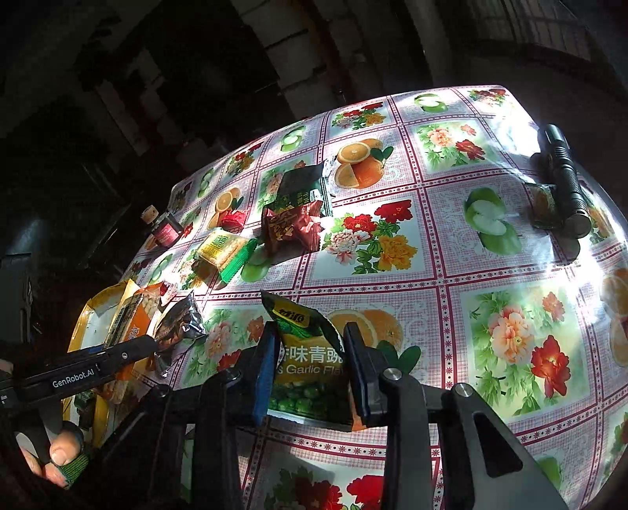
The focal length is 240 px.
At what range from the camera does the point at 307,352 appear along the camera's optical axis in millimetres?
105

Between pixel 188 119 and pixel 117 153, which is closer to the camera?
pixel 188 119

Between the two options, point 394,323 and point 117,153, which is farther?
point 117,153

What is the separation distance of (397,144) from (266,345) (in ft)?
0.92

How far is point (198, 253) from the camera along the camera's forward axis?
0.31m

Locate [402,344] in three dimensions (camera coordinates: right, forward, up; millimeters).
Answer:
(62, 148, -53)

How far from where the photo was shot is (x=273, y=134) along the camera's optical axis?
0.44 m

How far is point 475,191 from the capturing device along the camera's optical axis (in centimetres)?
19.7

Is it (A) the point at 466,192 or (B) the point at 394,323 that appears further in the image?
(A) the point at 466,192

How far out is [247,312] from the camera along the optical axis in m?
0.22

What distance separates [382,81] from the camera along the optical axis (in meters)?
1.51

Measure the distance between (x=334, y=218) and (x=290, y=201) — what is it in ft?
0.18

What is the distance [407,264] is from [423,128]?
0.21 m

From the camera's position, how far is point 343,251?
225 millimetres

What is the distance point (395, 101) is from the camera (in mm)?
321

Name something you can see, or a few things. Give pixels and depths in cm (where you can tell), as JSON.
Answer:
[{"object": "small packet", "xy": [544, 206]}, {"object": "green garlic pea packet", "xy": [310, 365], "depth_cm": 10.2}, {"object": "black flashlight", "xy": [565, 177]}]

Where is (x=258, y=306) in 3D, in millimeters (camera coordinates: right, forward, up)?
(-50, 222, -39)

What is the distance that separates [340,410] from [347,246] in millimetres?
160
